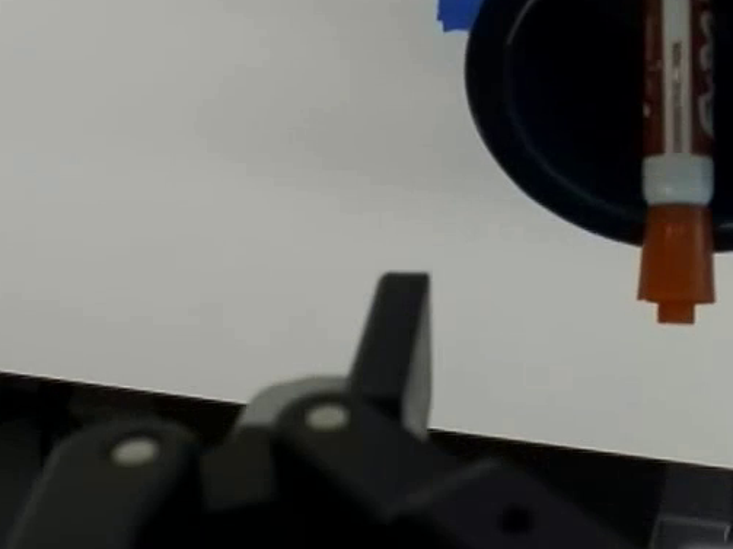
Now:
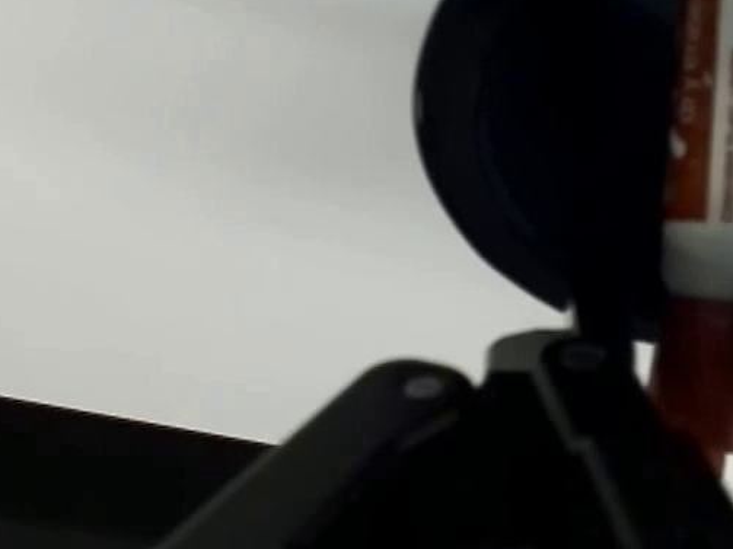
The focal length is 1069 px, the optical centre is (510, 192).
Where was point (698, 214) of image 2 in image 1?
[660, 150]
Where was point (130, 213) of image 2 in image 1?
[311, 233]
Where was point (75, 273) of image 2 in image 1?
[274, 285]
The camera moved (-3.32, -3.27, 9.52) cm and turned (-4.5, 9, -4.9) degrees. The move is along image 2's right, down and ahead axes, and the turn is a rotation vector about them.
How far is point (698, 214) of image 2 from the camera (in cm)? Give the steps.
Match in image 1: (660, 150)
Lens distortion: small
Without the rotation = (660, 150) rotated by (4.5, -9, 4.9) degrees = (498, 72)
Parallax in x = 498 − 698 = -200 px
Pixels from centre = 498 − 510 = -12 px
Depth = (focal length × move right − pixels from centre × move ahead) ÷ parallax = (1069 × (-3.32) − (-12) × 9.52) ÷ (-200) = (-3549.08 − (-114.24)) ÷ (-200) = -3434.84 ÷ (-200) = 17.2 cm
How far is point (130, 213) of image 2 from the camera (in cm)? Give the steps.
Match in image 1: (311, 233)
Lens distortion: small
Without the rotation = (311, 233) rotated by (4.5, -9, 4.9) degrees = (131, 124)
Parallax in y = 124 − 213 = -89 px
Pixels from centre = 124 − 192 = -68 px
Depth = (focal length × move down − pixels from centre × move ahead) ÷ parallax = (1069 × (-3.27) − (-68) × 9.52) ÷ (-89) = (-3495.63 − (-647.36)) ÷ (-89) = -2848.27 ÷ (-89) = 32.0 cm
